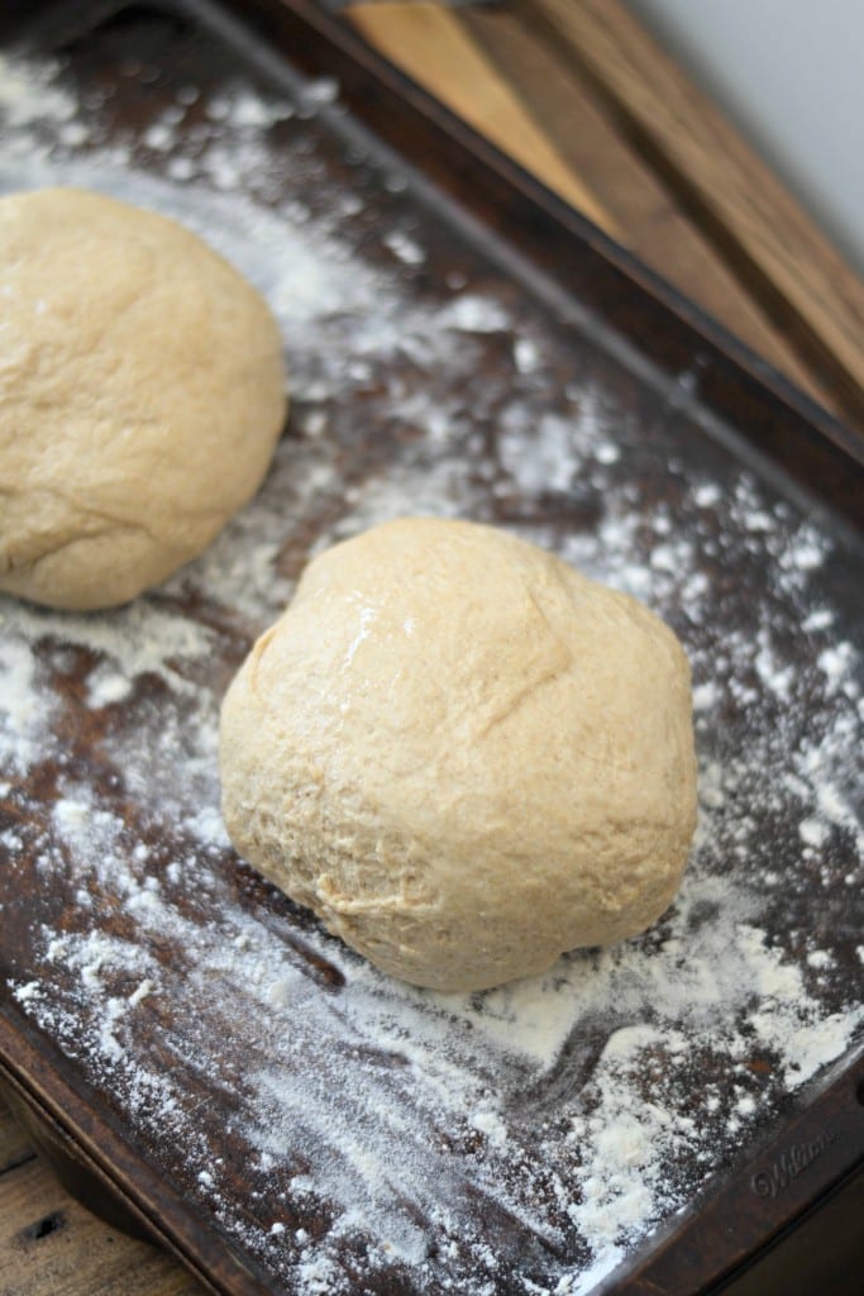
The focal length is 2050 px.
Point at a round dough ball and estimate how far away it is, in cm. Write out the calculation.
Location: (462, 753)
Edges: (252, 652), (683, 858)
Size in the image = √((683 − 252)² + (858 − 652)²) = 478 px
Physical size ≈ 14.0 cm
Distance from the camera = focal length × physical size / size in the image = 2050 × 14.0 / 478 = 60.0 cm
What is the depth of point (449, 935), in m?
0.591
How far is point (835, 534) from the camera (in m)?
0.689
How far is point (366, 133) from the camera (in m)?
0.771
